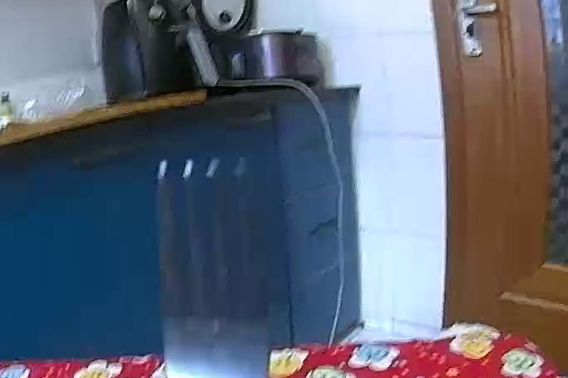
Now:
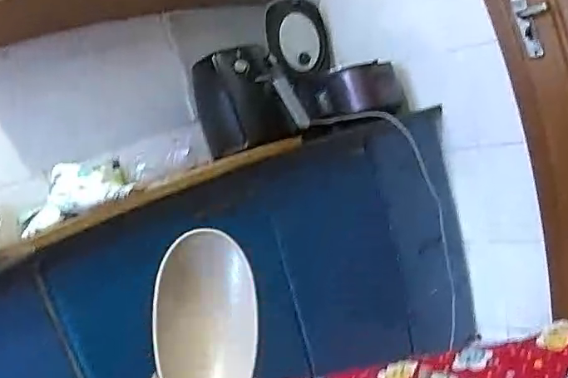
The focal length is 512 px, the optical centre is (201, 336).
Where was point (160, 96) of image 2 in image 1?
[66, 35]
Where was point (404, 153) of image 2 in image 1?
[312, 127]
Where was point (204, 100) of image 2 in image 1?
[110, 45]
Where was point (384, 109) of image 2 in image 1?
[300, 79]
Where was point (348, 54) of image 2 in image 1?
[271, 20]
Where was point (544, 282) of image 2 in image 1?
[439, 280]
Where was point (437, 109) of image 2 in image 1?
[355, 89]
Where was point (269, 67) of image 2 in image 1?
[185, 19]
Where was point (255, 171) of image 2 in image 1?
[147, 122]
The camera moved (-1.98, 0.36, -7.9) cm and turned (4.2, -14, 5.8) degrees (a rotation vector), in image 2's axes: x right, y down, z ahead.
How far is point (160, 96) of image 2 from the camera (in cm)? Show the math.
In image 1: (66, 35)
Lens distortion: too large to triangulate
Depth ~ 137.2 cm
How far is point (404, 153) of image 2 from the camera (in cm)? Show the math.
In image 1: (312, 127)
Lens distortion: too large to triangulate
Depth ~ 123.6 cm
